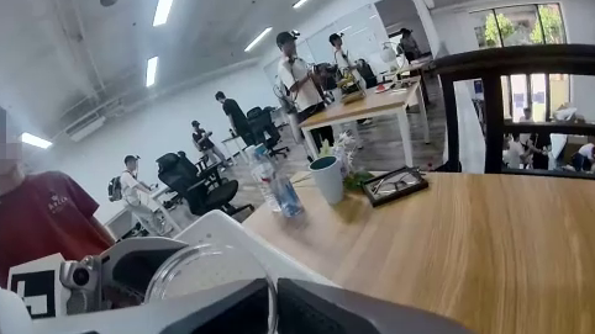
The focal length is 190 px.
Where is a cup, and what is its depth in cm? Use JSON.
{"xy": [326, 171], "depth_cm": 45.8}
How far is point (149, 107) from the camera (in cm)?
406.0
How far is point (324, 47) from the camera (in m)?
4.087
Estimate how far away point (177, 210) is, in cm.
414.0
